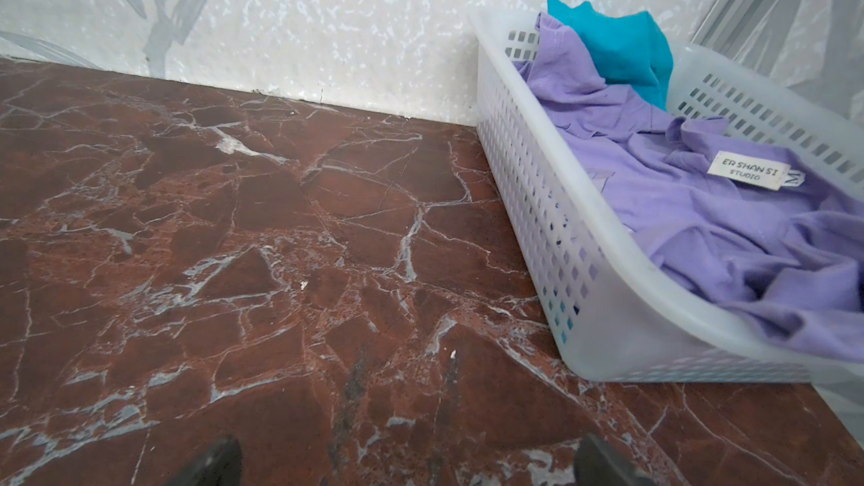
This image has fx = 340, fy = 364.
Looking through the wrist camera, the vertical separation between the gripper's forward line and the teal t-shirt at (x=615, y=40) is 4.5 inches up.
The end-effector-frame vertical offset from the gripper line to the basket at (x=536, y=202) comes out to 0.7 inches up.
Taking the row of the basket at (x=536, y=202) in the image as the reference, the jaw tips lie below it.
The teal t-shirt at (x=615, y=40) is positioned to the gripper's right.
